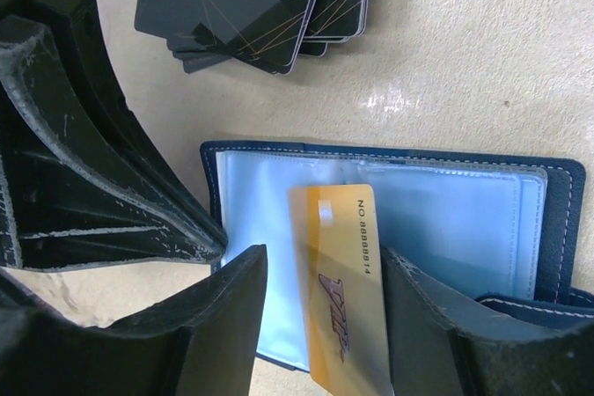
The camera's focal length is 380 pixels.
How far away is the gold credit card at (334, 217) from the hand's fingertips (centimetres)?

1.8cm

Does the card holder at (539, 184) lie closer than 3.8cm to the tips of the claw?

Nope

